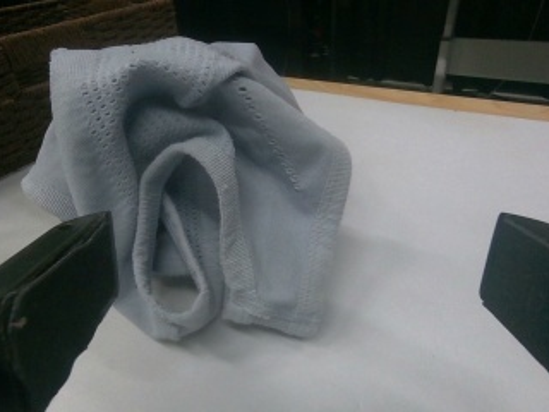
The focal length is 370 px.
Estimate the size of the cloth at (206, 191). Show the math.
Real size ≈ 15.9 cm
Edge pixels: (25, 177), (343, 203)
Size in the image = √((343 - 25)² + (203 - 177)²) = 319 px
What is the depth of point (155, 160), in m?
0.163
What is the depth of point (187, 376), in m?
0.188
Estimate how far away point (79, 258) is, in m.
0.075
